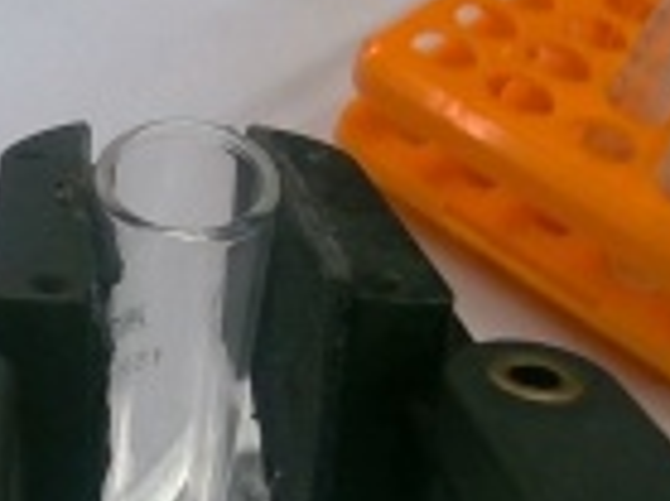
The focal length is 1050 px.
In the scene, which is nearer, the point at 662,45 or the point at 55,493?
the point at 55,493

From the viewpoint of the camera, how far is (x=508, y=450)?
7.1 centimetres

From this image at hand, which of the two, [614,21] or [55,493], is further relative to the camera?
[614,21]

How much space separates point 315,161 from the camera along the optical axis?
0.102 meters

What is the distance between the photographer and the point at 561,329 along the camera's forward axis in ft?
0.978

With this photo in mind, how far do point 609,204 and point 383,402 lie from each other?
7.42 inches

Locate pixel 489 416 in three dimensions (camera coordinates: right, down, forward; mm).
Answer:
(9, 11, 74)

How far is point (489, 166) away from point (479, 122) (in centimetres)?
1.1

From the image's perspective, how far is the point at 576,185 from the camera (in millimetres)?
265

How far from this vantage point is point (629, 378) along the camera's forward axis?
0.965ft

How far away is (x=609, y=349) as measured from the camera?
297 mm

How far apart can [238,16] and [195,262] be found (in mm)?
286

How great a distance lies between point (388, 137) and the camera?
29.9 cm

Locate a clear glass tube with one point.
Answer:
[175,349]

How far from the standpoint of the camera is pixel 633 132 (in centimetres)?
28.3

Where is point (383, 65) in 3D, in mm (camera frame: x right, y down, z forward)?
(11, -48, 280)

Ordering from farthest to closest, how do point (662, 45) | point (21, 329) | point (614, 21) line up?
point (614, 21), point (662, 45), point (21, 329)
